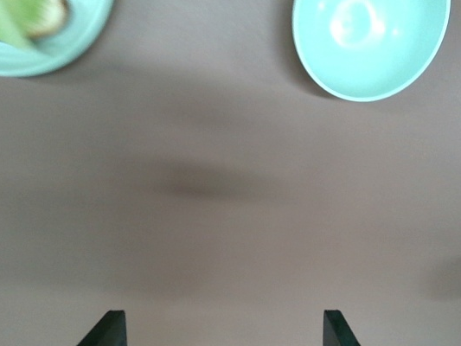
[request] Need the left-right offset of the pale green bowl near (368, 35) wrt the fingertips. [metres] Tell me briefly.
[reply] 0.13 m to the right, more or less.
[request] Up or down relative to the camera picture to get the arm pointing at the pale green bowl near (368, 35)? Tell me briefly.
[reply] Up, as the camera sees it.
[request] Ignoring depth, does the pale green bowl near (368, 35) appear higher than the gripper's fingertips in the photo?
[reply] Yes.
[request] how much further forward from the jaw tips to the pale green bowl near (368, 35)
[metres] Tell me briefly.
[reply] Roughly 0.18 m ahead of the tips.
